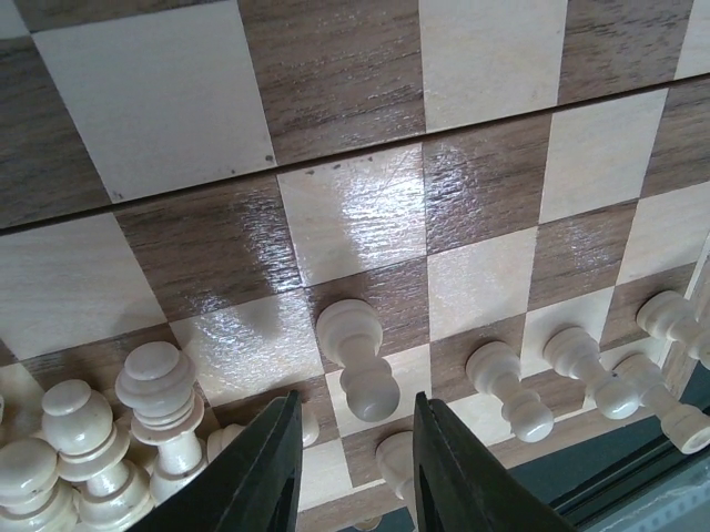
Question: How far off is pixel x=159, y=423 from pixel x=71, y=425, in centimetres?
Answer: About 1.7 centimetres

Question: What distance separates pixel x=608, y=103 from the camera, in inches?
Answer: About 3.8 inches

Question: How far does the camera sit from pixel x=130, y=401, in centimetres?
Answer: About 8.7 centimetres

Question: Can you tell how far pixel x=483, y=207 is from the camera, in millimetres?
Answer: About 103 millimetres

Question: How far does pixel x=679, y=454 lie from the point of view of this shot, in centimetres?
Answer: About 27.6 centimetres

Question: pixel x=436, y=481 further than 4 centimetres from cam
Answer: Yes

